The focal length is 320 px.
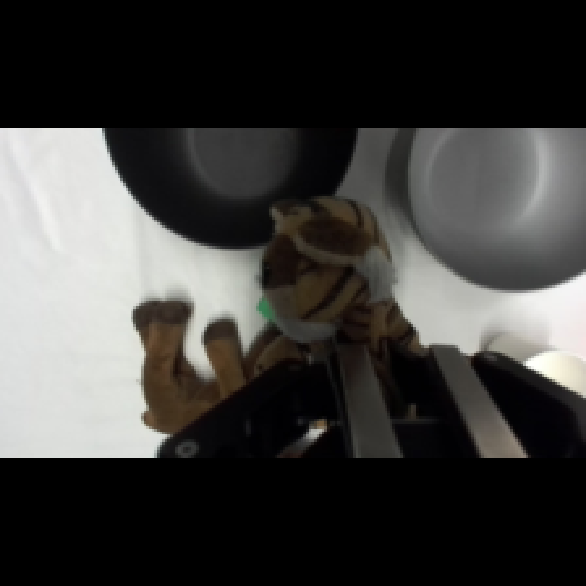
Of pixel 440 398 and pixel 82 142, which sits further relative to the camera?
pixel 82 142

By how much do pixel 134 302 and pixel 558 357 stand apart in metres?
0.380

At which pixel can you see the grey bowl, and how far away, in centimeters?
[503,202], 28.1 centimeters

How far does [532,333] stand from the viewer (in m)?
0.310

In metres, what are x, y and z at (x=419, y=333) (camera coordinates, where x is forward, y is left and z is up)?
(0.311, -0.124, -0.036)

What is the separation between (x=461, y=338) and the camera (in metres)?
0.312

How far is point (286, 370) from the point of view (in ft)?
0.356

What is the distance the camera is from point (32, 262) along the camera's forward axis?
29.7cm

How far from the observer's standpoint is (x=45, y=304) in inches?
12.06

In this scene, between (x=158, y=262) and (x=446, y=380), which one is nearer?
(x=446, y=380)

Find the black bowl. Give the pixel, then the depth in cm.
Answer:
(228, 176), 27.7 cm

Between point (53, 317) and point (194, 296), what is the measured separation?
0.464ft

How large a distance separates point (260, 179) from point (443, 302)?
20.6cm

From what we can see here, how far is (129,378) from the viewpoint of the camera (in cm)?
32.4

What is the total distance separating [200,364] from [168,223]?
0.152 meters

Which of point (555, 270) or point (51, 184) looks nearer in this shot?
point (555, 270)

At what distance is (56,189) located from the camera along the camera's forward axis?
0.926 feet

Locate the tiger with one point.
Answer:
(320, 268)

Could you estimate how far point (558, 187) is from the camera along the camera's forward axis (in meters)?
0.271

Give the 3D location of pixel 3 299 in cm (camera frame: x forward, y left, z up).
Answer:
(30.5, 28.0, -0.2)
